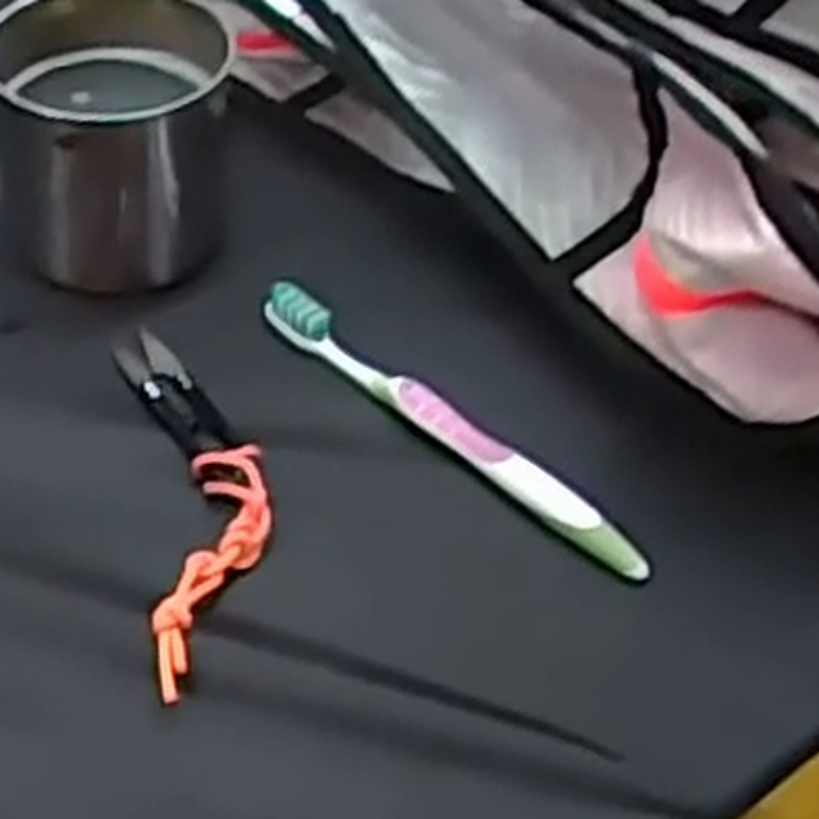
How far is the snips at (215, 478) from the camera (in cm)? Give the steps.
Edges: (130, 338), (179, 700)
Physical span parallel to the image plane ≈ 13.3 cm
Apparent span = √((179 − 130)² + (700 − 338)²) = 365 px
Focal length ≈ 1500 px
Depth = focal length × physical span ÷ apparent span = 1500 × 13.3 ÷ 365 = 54.7 cm
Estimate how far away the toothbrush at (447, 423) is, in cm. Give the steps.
Edges: (267, 294), (649, 577)
Physical span parallel to the image plane ≈ 18.2 cm
Apparent span = √((649 − 267)² + (577 − 294)²) = 475 px
Depth = focal length × physical span ÷ apparent span = 1500 × 18.2 ÷ 475 = 57.5 cm
